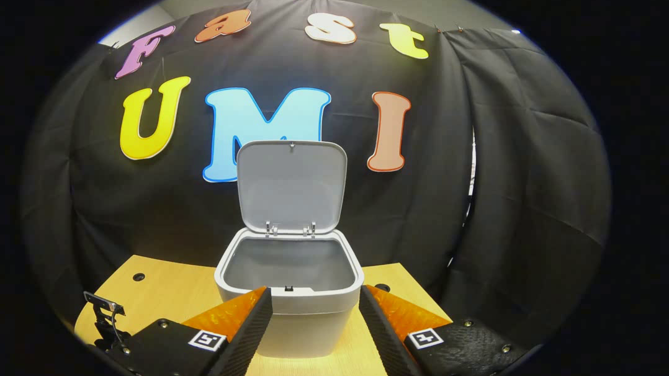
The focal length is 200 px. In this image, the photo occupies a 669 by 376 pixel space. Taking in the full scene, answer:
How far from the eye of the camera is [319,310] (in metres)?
0.20

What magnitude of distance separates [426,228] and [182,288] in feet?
2.82

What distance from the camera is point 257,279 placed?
369 millimetres

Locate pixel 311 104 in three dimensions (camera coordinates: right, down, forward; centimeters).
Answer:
(-5.7, -26.0, 49.6)

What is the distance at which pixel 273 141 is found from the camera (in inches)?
11.76

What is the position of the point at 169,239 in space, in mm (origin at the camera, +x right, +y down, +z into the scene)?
(-546, 183, 465)

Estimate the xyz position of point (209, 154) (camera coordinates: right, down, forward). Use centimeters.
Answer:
(-33.3, -11.3, 45.2)

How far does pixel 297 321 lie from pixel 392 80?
748 millimetres

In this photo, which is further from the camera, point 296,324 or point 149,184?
point 149,184

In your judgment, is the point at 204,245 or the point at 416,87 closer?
the point at 204,245

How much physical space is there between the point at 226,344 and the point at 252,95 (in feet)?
1.88

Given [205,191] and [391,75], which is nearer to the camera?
[205,191]

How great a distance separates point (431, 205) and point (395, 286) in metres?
0.34

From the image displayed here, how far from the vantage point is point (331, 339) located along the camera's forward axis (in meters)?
0.24

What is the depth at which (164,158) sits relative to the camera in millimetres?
414

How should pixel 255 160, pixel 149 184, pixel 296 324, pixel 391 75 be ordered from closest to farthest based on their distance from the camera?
pixel 296 324
pixel 255 160
pixel 149 184
pixel 391 75

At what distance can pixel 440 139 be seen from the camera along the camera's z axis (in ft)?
2.02

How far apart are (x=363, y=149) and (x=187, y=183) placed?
20.59 inches

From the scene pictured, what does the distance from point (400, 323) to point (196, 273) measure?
0.67 meters

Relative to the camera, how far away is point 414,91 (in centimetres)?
57.7

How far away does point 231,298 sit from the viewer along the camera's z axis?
0.599 feet

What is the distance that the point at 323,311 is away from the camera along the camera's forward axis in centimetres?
20.6

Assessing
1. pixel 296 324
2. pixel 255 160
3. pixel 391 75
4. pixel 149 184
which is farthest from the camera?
pixel 391 75
